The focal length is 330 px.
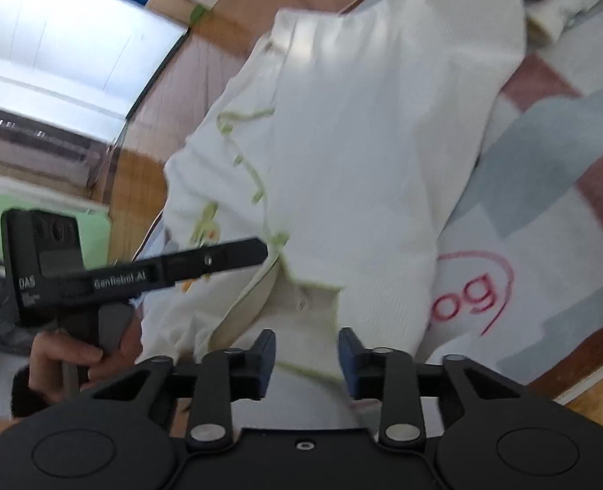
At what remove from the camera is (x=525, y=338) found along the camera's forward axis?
17.2 cm

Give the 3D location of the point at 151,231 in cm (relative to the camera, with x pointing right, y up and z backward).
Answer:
(-38.0, 3.9, -78.8)

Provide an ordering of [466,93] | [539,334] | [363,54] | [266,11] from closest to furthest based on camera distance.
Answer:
[539,334] < [466,93] < [363,54] < [266,11]

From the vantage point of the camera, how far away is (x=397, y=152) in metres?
0.27

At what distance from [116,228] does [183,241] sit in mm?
806

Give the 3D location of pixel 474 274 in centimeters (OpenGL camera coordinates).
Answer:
(12.2, -1.9, -21.4)

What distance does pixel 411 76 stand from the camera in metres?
0.28

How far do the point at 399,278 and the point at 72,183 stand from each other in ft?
9.77

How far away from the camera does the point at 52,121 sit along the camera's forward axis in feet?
5.37

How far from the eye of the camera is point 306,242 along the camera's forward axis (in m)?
0.33

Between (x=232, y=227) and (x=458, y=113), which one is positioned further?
(x=232, y=227)

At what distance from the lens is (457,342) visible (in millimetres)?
204

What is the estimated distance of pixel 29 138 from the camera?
1.94m

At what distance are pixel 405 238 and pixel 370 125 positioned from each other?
0.13 m

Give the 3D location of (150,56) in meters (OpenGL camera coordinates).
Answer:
(-0.751, 0.963, -1.367)

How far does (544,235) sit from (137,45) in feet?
5.80

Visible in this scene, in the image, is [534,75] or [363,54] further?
[363,54]

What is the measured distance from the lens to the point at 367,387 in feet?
0.31

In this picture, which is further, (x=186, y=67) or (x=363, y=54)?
(x=186, y=67)

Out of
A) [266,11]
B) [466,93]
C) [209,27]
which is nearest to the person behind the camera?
[466,93]

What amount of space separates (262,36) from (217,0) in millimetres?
873

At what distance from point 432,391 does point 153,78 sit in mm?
1873

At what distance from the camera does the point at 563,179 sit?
171 mm
